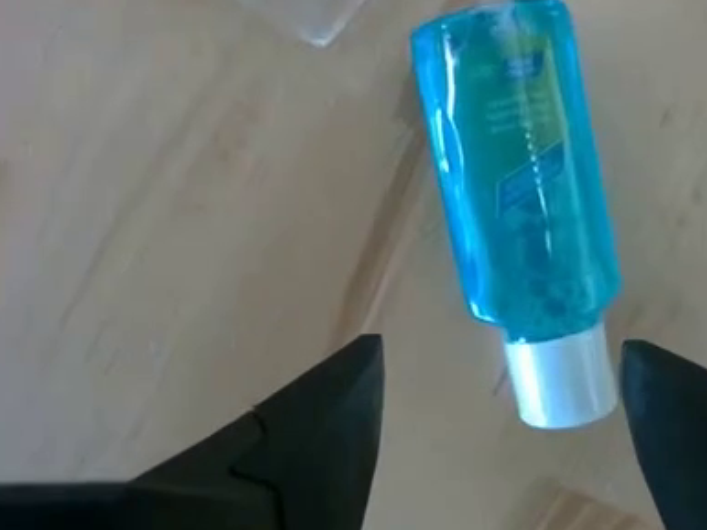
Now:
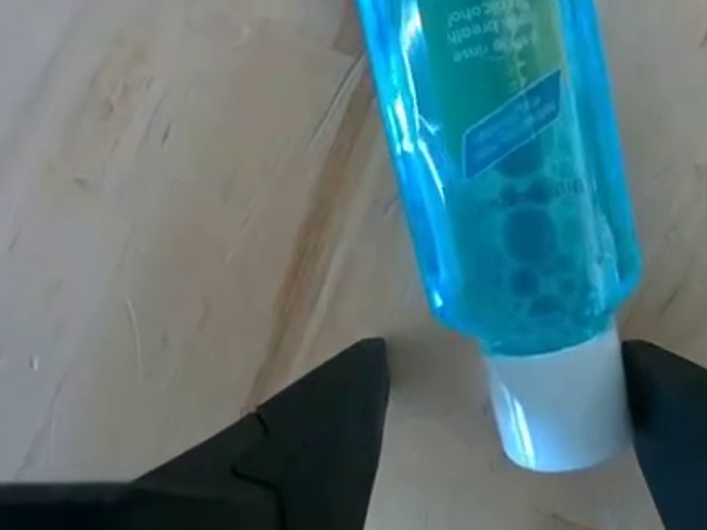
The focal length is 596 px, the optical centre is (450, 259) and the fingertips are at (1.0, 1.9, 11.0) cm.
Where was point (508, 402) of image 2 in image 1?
[522, 376]
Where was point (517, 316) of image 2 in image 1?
[533, 313]
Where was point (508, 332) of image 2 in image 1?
[526, 324]
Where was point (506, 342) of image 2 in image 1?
[525, 331]
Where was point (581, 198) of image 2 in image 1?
[578, 230]
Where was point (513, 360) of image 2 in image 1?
[529, 345]
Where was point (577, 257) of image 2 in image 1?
[575, 271]
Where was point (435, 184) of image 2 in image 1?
[474, 218]
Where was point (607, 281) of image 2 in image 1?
[597, 288]
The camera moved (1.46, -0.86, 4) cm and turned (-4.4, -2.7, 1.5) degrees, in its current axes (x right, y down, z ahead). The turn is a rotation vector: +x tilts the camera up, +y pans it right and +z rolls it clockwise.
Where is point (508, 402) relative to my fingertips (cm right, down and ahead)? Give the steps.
Match in image 1: (522, 376)
Lens distortion: small
With the camera's turn undone = (522, 376) rotated by (4.4, 2.7, -1.5) degrees = (552, 327)
Parallax in y = 327 - 402 = -75 px
Pixels from centre = 327 - 259 = 68 px
Depth = (focal length * move down - pixels from centre * move ahead) / parallax = (596 * (-0.86) - 68 * 4) / (-75) = (-512.56 - 272) / (-75) = -784.56 / (-75) = 10.5 cm
Right of the camera = (x - centre x) * depth / focal length = (508 - 450) * 10.5 / 596 = 1.0 cm
Down from the camera = (y - centre y) * depth / focal length = (402 - 259) * 10.5 / 596 = 2.5 cm
From the fingertips = (right, down, depth) - fingertips = (1.0, 2.5, 10.5) - (1.0, 1.9, 11.0) = (0.0, 0.6, -0.5) cm
Is that point where the fingertips would close? yes
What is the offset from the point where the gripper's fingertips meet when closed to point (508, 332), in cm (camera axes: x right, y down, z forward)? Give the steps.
Match in image 1: (526, 324)
Lens distortion: small
With the camera's turn undone = (526, 324) rotated by (4.4, 2.7, -1.5) degrees = (555, 276)
Parallax in y = 276 - 332 = -56 px
Pixels from centre = 276 - 259 = 17 px
Depth = (focal length * move down - pixels from centre * move ahead) / parallax = (596 * (-0.86) - 17 * 4) / (-56) = (-512.56 - 68) / (-56) = -580.56 / (-56) = 10.4 cm
Right of the camera = (x - centre x) * depth / focal length = (508 - 450) * 10.4 / 596 = 1.0 cm
Down from the camera = (y - centre y) * depth / focal length = (332 - 259) * 10.4 / 596 = 1.3 cm
From the fingertips = (right, down, depth) - fingertips = (1.0, 1.3, 10.4) - (1.0, 1.9, 11.0) = (0.0, -0.6, -0.6) cm
Is that point where the fingertips would close? yes
